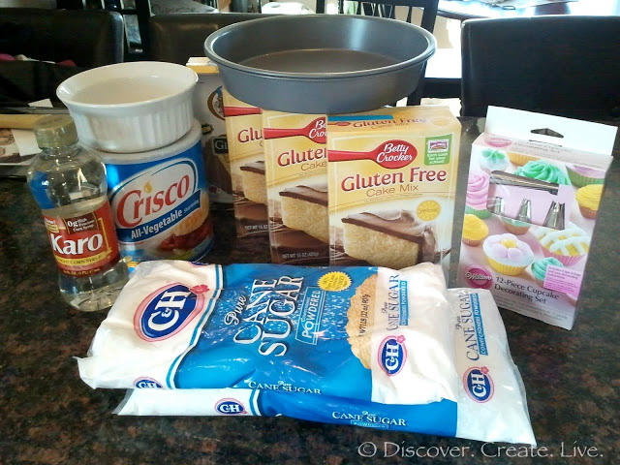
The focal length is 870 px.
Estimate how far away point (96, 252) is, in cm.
77.7
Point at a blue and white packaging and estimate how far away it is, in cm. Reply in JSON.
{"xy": [449, 418], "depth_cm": 67.5}
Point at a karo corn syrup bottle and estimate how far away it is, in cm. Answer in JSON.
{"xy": [76, 215], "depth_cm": 75.8}
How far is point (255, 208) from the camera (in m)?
0.90
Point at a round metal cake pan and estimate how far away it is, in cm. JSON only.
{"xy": [321, 61], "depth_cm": 86.5}
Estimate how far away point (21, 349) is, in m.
0.78
